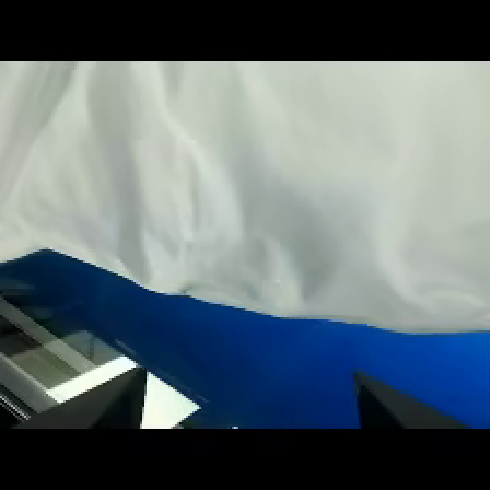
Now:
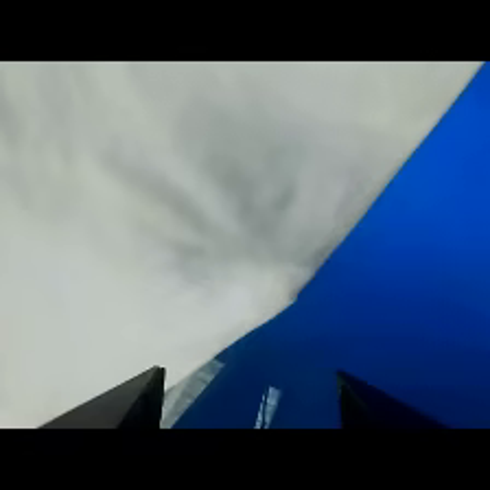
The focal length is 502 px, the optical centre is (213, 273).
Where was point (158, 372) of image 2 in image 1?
on the gripper
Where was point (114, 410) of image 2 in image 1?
on the gripper
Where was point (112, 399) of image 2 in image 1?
on the gripper
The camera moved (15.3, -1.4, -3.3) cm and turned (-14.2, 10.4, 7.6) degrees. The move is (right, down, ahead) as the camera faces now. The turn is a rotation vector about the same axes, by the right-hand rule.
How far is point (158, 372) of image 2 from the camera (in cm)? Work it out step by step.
In image 1: it moves with the camera, so can't triangulate
Depth by eye ≈ 15.9 cm
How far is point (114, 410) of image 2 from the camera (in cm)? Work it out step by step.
In image 1: it moves with the camera, so can't triangulate
Depth by eye ≈ 12.4 cm
